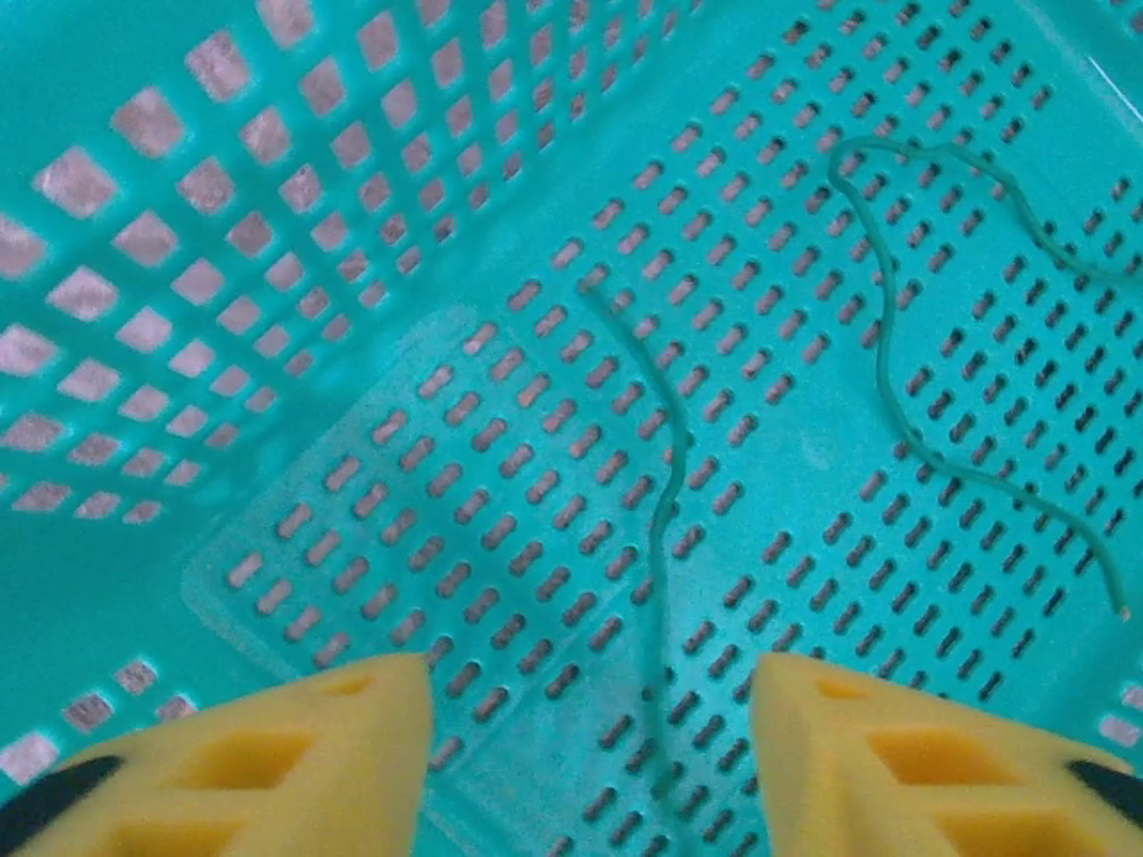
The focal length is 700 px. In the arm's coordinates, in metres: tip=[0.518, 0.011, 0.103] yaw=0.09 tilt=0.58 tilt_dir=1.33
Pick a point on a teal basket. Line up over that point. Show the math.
Teal basket: at (327, 424)
Going straight down, the gripper lands at: (522, 608)
Error right in the picture ~ -0.046 m
Error up in the picture ~ 0.042 m
Picture right, in the arm's axes = (cos(yaw), sin(yaw)) = (cos(0.09), sin(0.09)) = (0.996, 0.090)
Picture up, in the arm's axes = (-sin(yaw), cos(yaw)) = (-0.090, 0.996)
Move = error right * picture right + error up * picture up = -0.046 * (0.996, 0.090) + 0.042 * (-0.090, 0.996) = (-0.050, 0.038) m
New position = tip + move = (0.518, 0.011) + (-0.050, 0.038) = (0.468, 0.049) m
Length of the move = sqrt((-0.050)**2 + 0.038**2) = 0.063 m
Lined up to begin with (within 0.02 m)? 0.063 >= 0.02, so no
